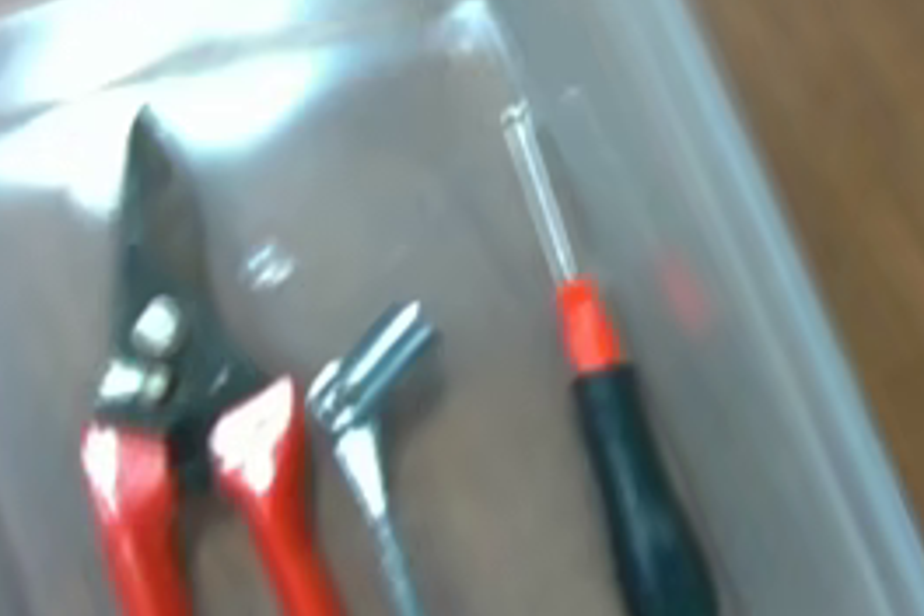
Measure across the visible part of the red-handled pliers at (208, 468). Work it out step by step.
Actual size: about 4.8 cm
Edge pixels: (91, 498), (301, 445)
Size in pixels = sqrt((301 - 91)^2 + (498 - 445)^2) = 217 px
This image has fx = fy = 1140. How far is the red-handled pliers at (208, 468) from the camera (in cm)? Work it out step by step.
Distance from the camera = focal length * actual size / size in pixels = 1140 * 4.8 / 217 = 25.2 cm
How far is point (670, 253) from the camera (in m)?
0.311
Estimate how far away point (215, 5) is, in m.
0.302
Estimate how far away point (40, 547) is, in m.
0.269
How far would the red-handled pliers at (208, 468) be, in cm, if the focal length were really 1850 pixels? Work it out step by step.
Distance from the camera = focal length * actual size / size in pixels = 1850 * 4.8 / 217 = 40.9 cm
